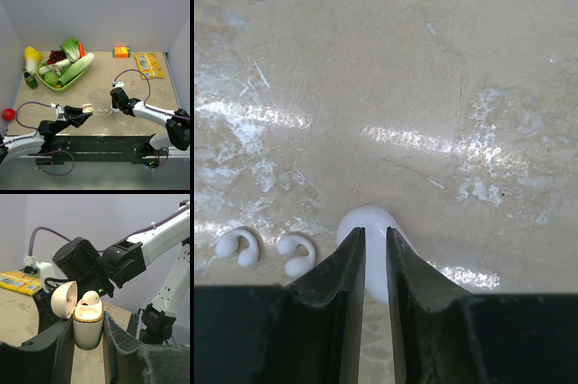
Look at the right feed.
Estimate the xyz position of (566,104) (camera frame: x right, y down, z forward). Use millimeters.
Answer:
(116, -56, 204)

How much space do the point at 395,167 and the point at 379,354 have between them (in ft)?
0.426

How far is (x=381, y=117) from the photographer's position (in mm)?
206

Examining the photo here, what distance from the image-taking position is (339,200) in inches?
8.25

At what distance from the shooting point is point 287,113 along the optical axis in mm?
206

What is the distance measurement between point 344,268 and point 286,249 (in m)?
0.123

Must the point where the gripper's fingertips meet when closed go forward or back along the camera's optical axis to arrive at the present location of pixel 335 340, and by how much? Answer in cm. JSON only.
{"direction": "back", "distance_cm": 9.4}

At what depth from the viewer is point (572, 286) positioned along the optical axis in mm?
212

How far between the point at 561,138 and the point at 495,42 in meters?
0.075

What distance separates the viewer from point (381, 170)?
0.208m

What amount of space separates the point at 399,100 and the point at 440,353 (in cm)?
18.2

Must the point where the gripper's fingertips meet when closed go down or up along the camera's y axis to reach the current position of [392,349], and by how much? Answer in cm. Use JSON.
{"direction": "down", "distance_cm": 8.9}

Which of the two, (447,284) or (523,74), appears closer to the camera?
(447,284)

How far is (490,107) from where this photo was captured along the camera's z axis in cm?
20.5

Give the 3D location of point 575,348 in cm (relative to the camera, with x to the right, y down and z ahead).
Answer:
(1.8, 1.5, 3.0)

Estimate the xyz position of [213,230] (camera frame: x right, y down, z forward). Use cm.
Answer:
(-11.9, 2.6, 21.1)

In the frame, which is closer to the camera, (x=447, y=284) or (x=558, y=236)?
(x=447, y=284)

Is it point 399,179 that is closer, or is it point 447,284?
point 447,284

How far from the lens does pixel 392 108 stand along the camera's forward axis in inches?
8.09

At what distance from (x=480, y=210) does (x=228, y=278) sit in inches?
7.04

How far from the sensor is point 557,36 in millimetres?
202

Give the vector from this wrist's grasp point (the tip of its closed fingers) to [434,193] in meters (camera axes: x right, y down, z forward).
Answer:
(0.037, -0.019, 0.060)

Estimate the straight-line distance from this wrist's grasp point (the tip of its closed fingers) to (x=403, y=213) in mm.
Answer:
63

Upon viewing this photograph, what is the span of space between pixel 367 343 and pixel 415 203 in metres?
0.103

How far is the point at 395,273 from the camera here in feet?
0.297
